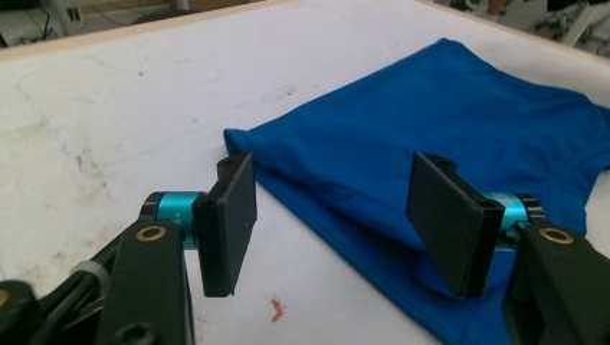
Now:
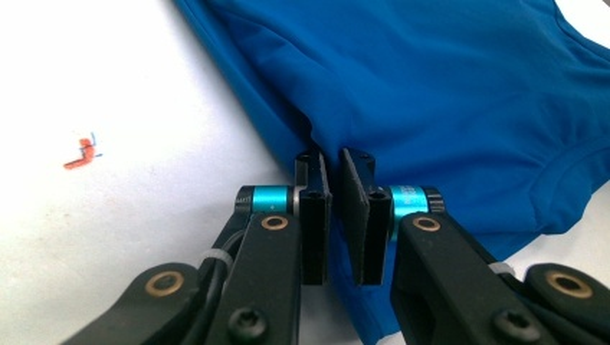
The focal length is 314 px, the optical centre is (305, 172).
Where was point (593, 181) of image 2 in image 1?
[582, 194]
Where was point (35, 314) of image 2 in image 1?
out of view
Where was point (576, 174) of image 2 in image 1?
[569, 192]
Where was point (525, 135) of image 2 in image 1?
[521, 178]
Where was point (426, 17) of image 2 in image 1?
[414, 120]
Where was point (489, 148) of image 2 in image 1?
hidden
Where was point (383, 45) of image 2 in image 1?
[399, 156]
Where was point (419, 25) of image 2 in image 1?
[412, 128]
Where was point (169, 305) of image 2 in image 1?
on the gripper
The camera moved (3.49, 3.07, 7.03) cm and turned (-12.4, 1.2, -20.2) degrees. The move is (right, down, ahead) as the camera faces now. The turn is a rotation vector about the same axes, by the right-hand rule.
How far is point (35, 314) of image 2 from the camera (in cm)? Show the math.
In image 1: out of view, so can't triangulate
Depth ≈ 7.5 cm
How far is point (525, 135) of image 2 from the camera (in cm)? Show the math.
In image 1: (521, 178)
Lens distortion: small
With the camera's turn undone = (521, 178) rotated by (12.4, -1.2, 20.2) degrees = (507, 184)
Shift in y = 184 - 135 = 49 px
Pixels from centre = 184 - 172 = 12 px
Depth = (focal length * move down - pixels from centre * move ahead) / shift = (314 * 3.07 - 12 * 7.03) / 49 = (963.98 - 84.36) / 49 = 879.62 / 49 = 18.0 cm
